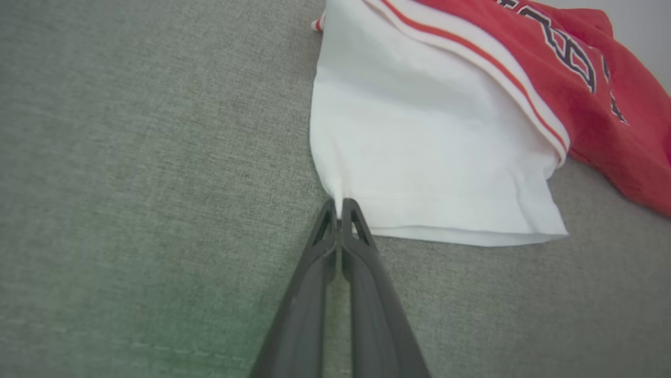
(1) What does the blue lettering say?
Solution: The lettering is dark with a white outline, not blue, and it's only partly visible.
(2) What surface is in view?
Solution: A grey-green, fabric-like surface
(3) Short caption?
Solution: Gripper at the edge of a garment
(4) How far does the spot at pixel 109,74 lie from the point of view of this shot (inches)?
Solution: About 3.6in.
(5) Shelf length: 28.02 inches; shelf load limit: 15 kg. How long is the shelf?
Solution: The shelf is 28.02 inches long.
